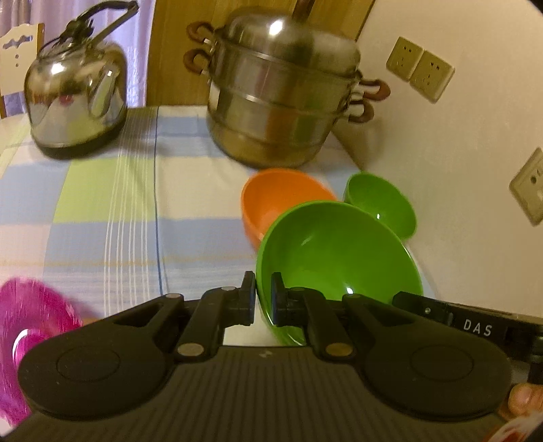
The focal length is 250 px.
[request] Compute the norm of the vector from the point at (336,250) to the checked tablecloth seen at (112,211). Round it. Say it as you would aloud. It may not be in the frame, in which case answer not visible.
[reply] thirty-two centimetres
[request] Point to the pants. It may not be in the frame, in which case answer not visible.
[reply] not visible
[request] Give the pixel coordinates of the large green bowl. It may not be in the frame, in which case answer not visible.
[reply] (335,251)
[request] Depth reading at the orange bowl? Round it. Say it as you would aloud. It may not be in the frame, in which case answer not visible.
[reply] thirty-eight centimetres
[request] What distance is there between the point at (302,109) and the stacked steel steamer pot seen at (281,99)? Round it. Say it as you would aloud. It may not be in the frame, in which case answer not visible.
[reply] four centimetres
